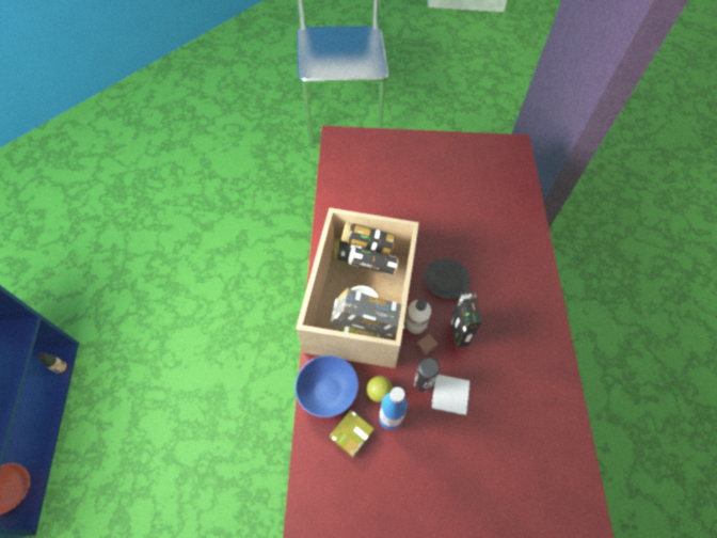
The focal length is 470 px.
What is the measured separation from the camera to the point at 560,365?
1.315m

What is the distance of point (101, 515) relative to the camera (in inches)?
69.92

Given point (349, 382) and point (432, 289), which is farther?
point (432, 289)

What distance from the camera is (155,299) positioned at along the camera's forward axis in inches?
86.99

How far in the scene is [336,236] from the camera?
147.8 cm

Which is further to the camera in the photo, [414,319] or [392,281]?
[392,281]

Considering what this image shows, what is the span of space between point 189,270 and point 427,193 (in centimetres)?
125.0

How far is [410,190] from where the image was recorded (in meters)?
1.631

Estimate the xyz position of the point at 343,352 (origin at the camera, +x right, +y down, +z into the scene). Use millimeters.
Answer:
(-41, 225, 1281)

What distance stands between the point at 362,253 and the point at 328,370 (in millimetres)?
335

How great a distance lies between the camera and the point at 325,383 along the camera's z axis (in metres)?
1.288

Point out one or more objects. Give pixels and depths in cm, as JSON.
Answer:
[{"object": "box", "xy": [465, 319], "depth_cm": 122.1}, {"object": "can", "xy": [373, 260], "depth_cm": 133.0}]

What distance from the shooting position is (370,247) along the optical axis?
1.347m

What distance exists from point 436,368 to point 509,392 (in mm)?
258

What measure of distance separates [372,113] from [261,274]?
1.229m

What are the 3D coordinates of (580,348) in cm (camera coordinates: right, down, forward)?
(100.9, 36.1, 208.7)

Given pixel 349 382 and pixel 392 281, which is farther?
pixel 392 281

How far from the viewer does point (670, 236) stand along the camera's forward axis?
7.873 feet
